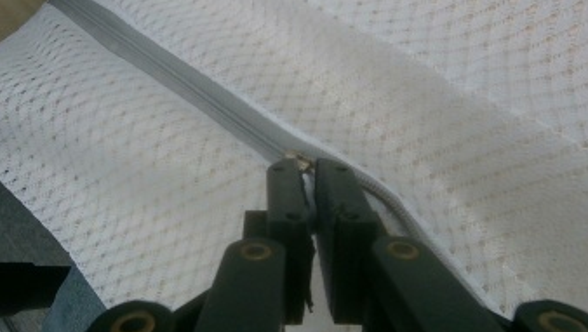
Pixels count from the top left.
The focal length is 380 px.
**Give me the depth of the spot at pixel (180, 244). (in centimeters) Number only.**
15.7

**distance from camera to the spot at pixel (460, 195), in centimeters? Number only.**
13.2

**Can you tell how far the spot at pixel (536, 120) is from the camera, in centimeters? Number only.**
13.0

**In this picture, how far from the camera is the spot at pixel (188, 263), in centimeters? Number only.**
15.3

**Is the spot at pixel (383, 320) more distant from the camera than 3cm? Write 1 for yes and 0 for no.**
1

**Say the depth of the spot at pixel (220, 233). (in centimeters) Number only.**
15.3

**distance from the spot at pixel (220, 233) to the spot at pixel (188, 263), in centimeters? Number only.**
1.8

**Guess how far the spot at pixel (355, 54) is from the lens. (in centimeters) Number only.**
15.1

